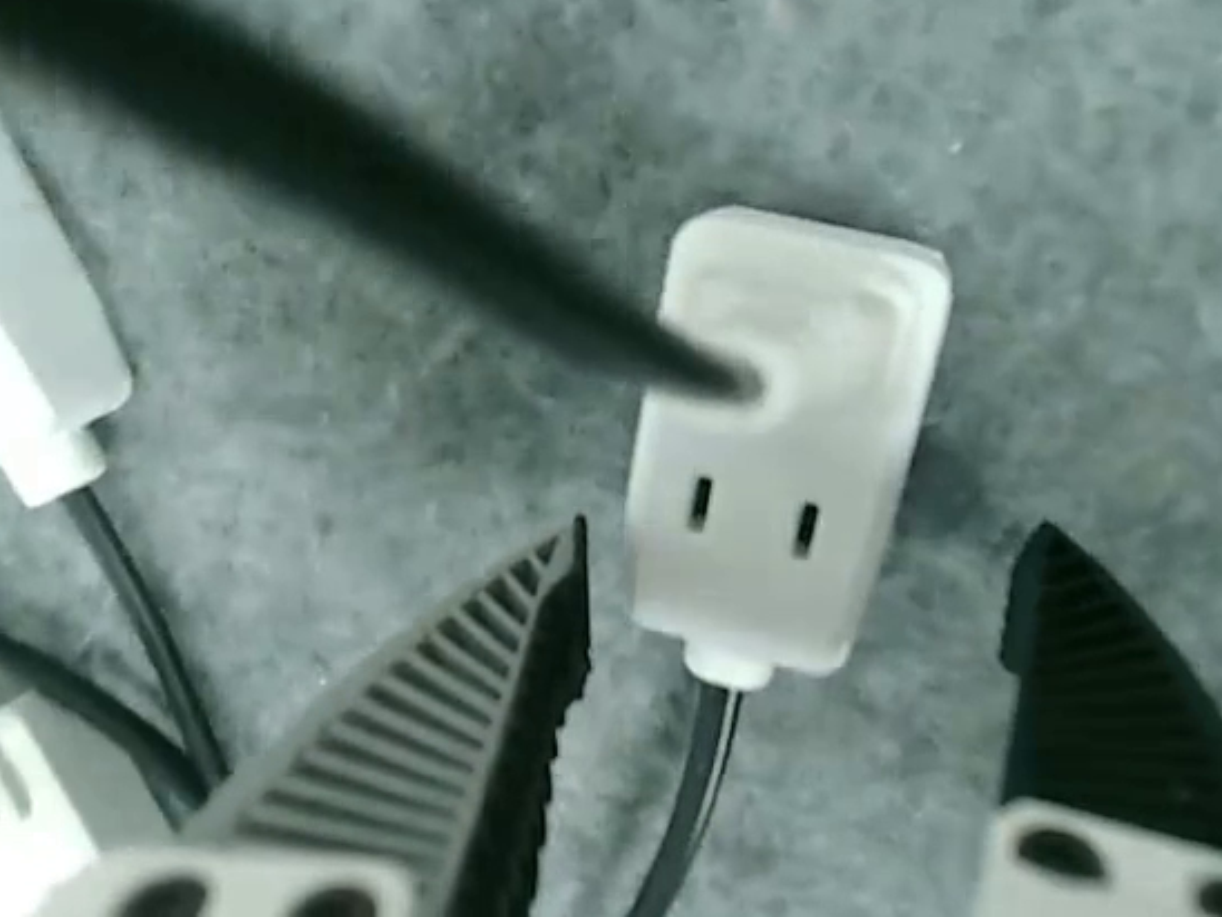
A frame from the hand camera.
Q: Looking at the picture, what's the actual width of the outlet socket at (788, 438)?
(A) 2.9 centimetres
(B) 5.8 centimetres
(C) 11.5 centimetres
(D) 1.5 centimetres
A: A
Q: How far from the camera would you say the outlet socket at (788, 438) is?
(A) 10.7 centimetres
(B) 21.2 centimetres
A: A
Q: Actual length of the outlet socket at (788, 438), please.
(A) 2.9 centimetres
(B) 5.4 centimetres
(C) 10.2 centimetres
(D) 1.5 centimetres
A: B
